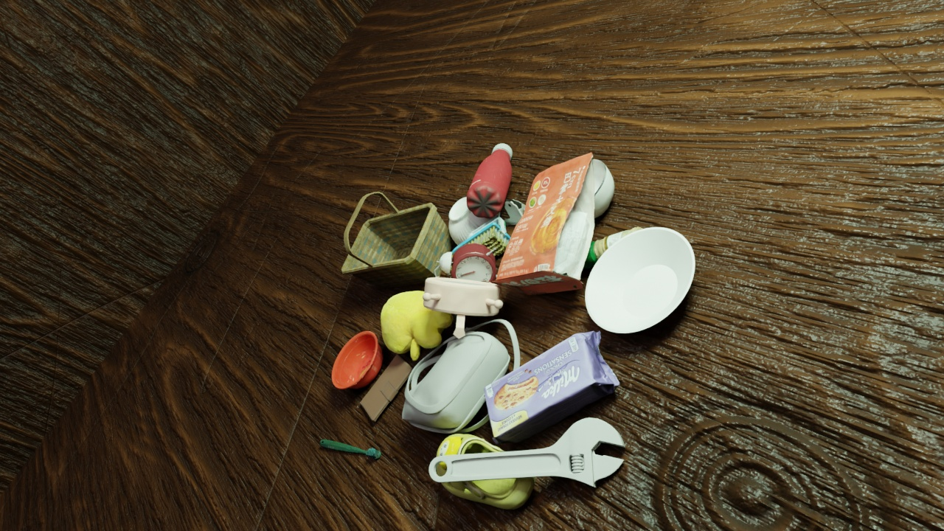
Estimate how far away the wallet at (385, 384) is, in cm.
129.3
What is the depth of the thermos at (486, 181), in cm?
138.3
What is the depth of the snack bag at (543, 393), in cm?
98.1
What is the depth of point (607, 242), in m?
1.050
